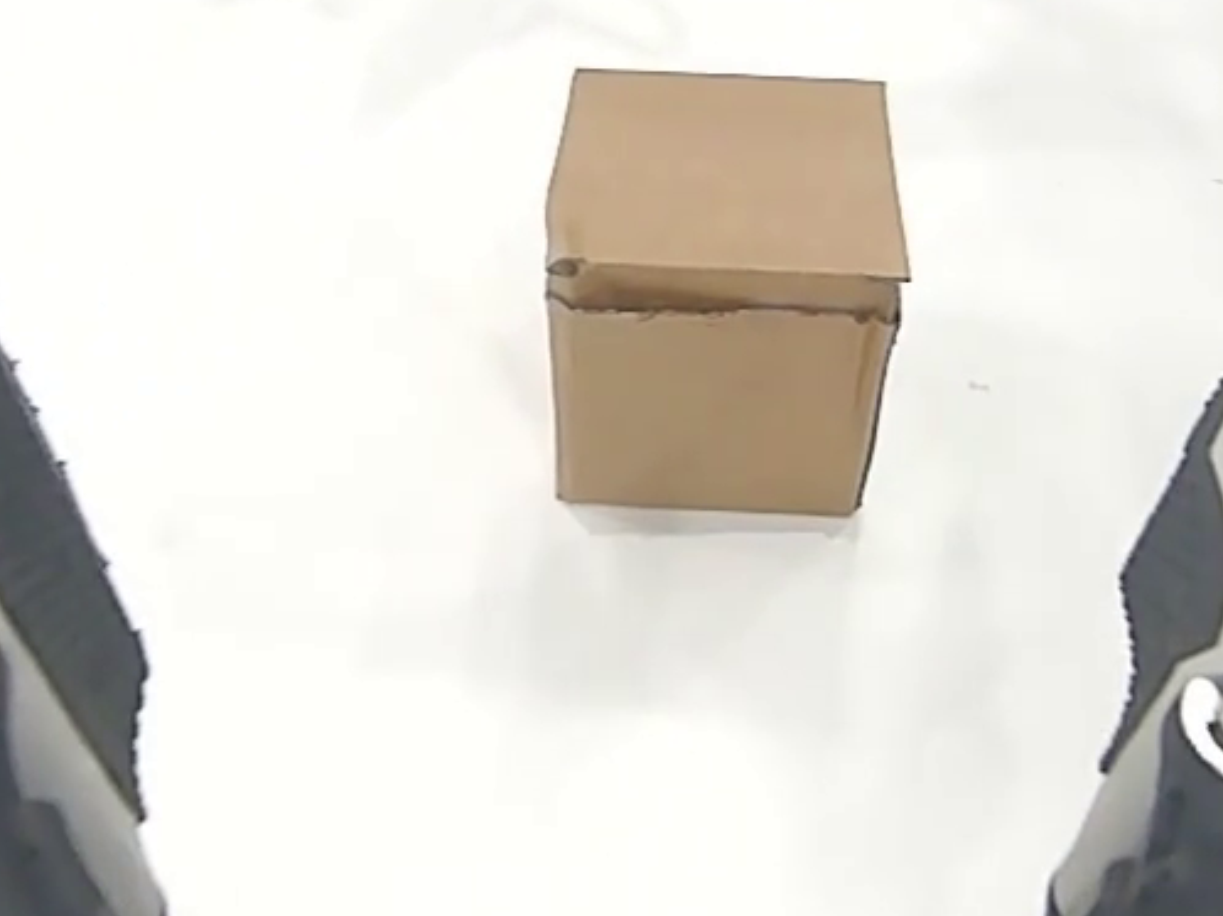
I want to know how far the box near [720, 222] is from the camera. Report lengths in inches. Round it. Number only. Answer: 10
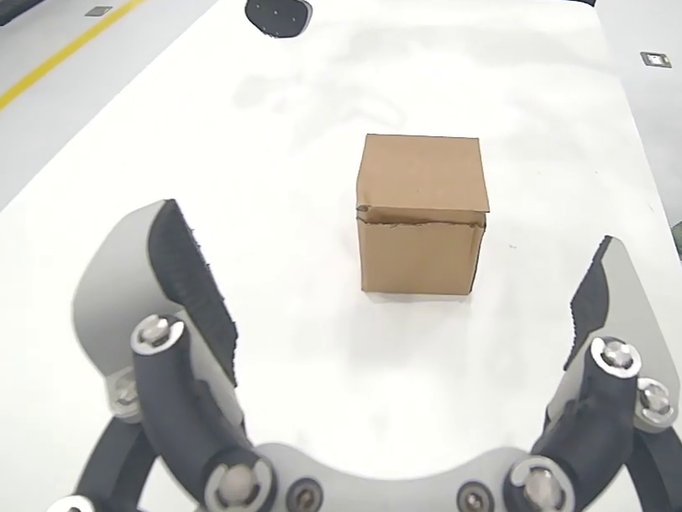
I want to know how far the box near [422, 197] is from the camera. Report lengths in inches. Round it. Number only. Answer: 9
